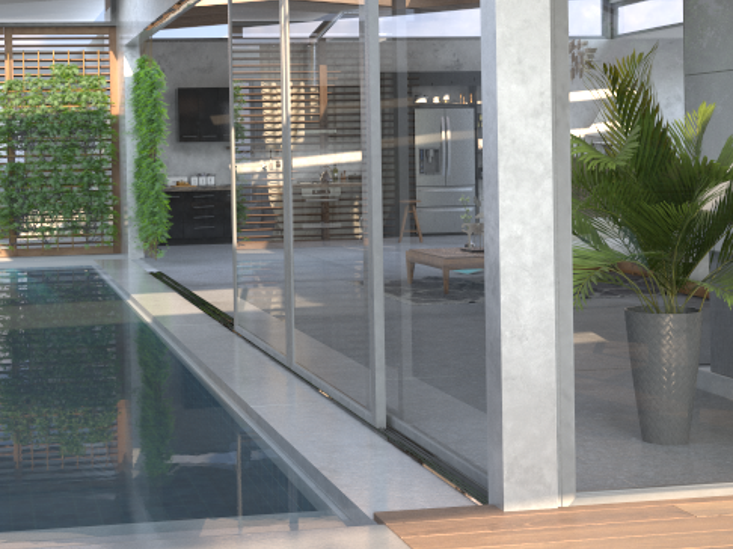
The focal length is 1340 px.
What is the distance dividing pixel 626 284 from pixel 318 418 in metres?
2.18

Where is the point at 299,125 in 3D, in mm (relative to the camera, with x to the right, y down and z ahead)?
(-391, -869, 7805)

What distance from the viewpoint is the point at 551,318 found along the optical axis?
498 cm

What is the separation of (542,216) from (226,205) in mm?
14696

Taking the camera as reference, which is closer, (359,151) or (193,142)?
(359,151)

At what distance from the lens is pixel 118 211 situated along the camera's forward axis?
704 inches

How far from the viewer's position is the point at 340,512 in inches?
209

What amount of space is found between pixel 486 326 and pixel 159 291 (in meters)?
8.21

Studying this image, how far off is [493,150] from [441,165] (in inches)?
33.2

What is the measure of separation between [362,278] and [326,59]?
1.28m

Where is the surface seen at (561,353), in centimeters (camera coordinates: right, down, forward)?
(70, 28, 502)

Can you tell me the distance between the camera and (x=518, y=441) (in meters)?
4.98

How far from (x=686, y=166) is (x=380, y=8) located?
1935 mm

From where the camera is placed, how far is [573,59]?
16.4ft

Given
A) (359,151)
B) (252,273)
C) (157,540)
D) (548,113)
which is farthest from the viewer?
(252,273)

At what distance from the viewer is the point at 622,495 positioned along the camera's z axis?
16.8 ft

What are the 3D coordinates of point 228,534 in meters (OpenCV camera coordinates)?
(-0.51, 0.95, 4.97)

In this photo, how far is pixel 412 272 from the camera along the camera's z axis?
20.3ft

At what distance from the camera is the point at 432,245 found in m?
5.90

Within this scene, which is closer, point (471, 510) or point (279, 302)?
point (471, 510)

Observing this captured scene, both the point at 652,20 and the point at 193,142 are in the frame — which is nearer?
the point at 652,20

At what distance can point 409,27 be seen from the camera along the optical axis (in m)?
6.06

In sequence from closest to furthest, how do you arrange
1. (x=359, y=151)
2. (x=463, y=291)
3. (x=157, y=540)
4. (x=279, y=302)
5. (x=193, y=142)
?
1. (x=157, y=540)
2. (x=463, y=291)
3. (x=359, y=151)
4. (x=279, y=302)
5. (x=193, y=142)
